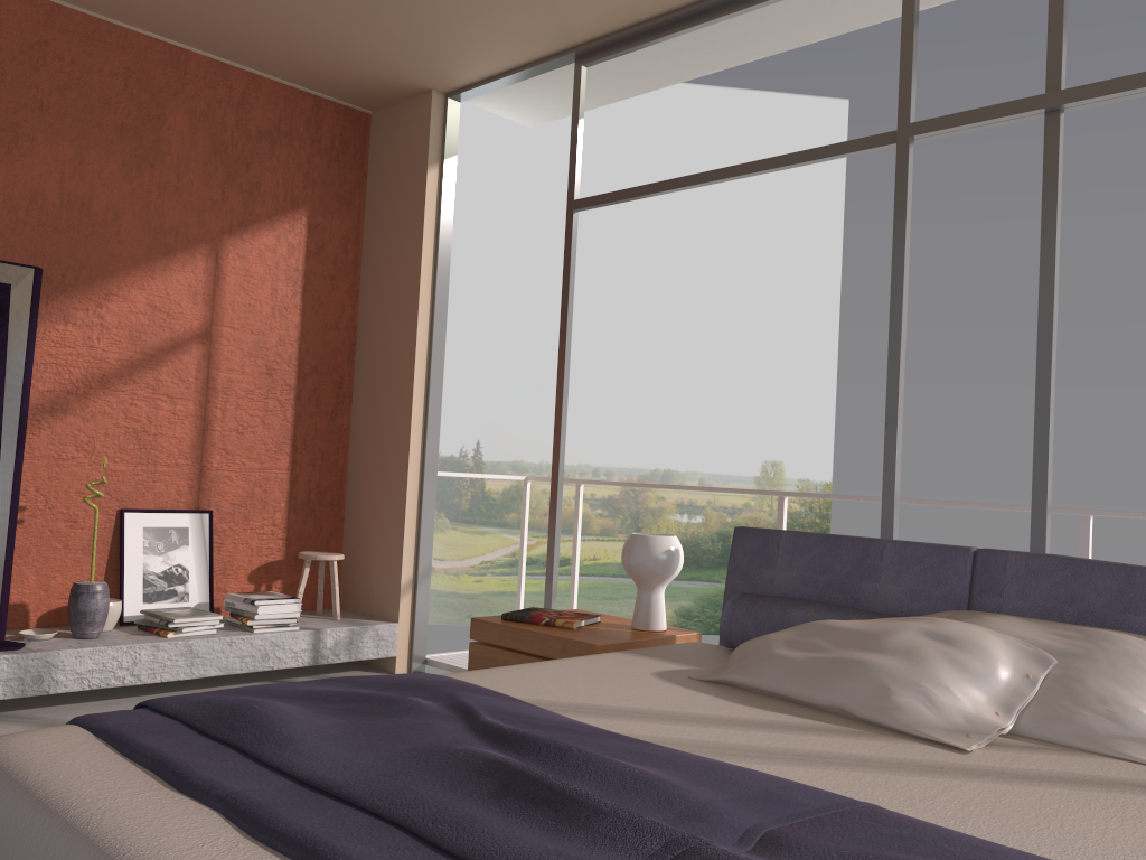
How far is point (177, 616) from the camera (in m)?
4.651
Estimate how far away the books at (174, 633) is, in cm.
464.7
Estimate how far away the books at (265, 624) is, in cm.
492.7
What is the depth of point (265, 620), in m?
4.896
